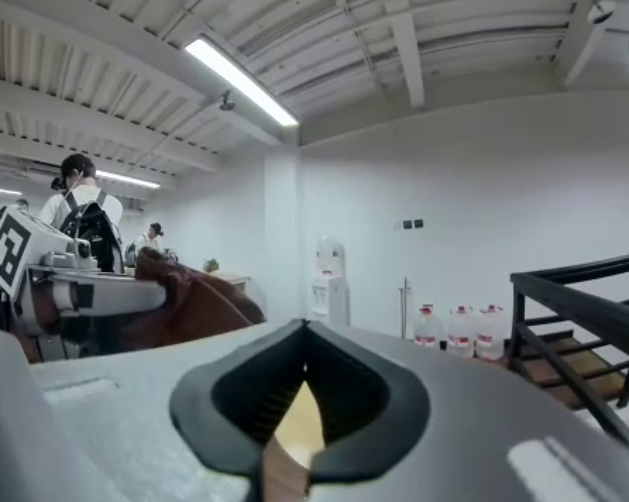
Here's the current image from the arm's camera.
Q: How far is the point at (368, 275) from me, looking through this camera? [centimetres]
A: Roughly 214.1 cm.
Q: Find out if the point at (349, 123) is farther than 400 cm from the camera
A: No.
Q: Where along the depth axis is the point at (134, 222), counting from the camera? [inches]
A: Roughly 158.9 in.
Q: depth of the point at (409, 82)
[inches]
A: Roughly 54.8 in.
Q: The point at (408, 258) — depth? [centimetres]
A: Roughly 194.9 cm.
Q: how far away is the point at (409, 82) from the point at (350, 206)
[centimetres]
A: Roughly 130.6 cm.
